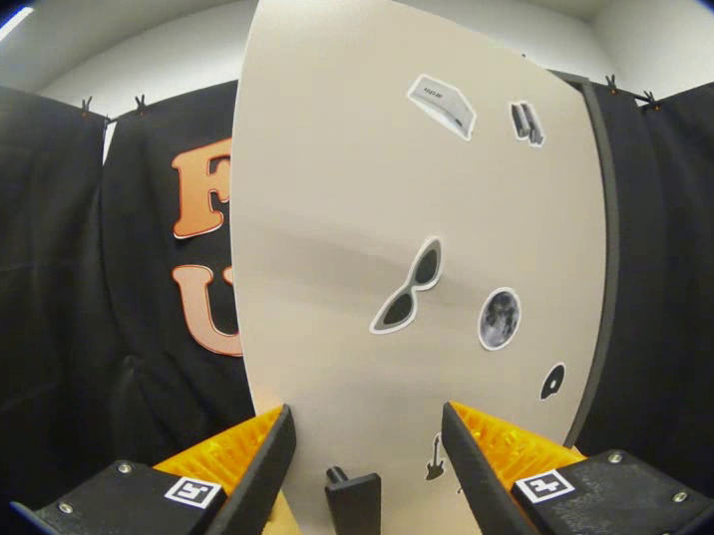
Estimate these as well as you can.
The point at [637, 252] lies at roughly 72 cm from the camera.
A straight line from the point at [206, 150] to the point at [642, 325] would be 142 cm long.
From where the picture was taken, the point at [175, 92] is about 91 cm away.
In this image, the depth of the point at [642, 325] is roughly 71 cm.
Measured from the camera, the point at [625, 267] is 74 cm away.
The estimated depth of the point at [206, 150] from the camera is 77 cm.
